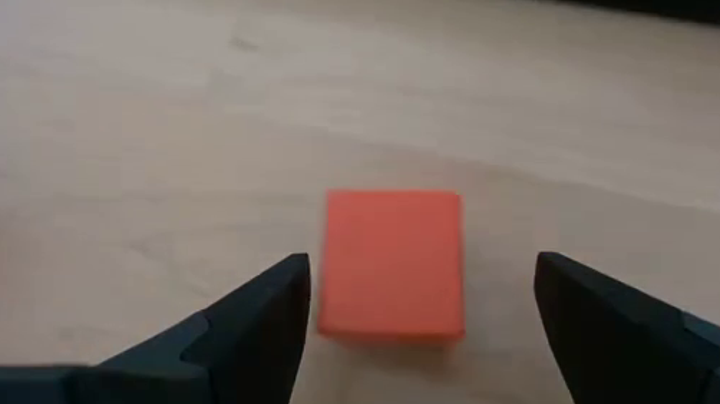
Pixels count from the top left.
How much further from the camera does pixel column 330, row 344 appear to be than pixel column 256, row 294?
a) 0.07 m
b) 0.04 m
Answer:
b
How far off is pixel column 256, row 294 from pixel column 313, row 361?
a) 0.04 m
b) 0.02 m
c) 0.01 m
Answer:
a
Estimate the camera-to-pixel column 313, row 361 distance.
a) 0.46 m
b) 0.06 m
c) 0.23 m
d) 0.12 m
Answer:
d
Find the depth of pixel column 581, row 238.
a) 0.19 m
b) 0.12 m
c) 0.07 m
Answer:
b
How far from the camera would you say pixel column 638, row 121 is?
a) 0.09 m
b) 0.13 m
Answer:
b
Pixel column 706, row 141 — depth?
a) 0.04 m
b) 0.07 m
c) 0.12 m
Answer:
c
